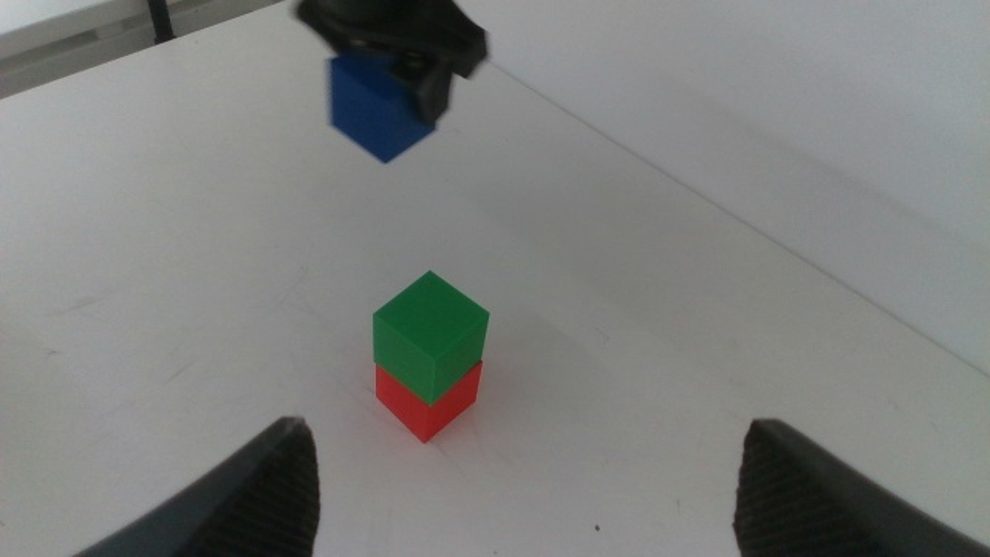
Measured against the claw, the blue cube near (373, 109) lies left.
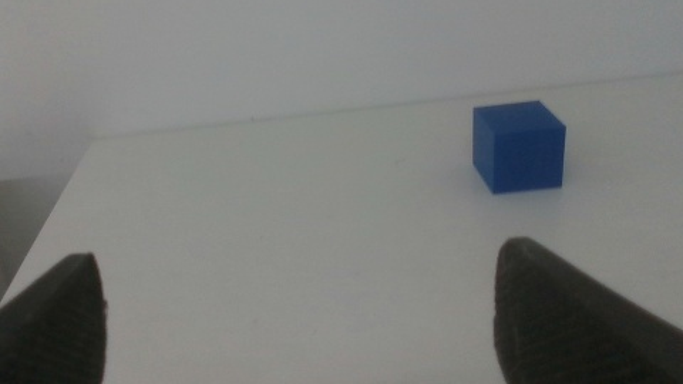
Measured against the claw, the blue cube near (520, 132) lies right.
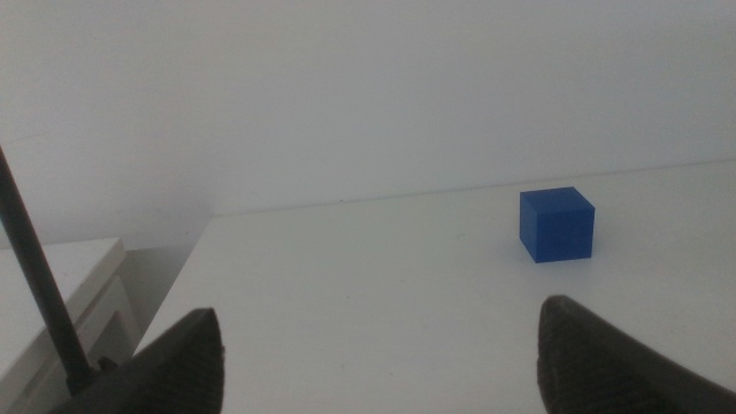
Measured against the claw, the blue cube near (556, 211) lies right.
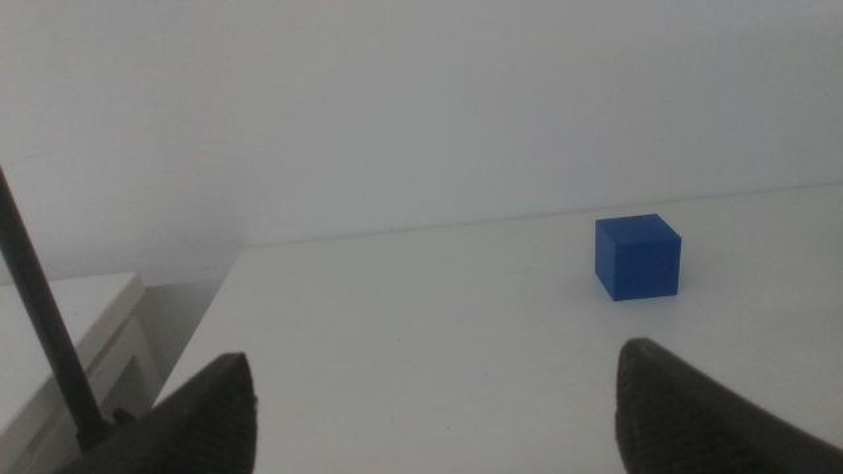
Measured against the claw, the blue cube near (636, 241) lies right.
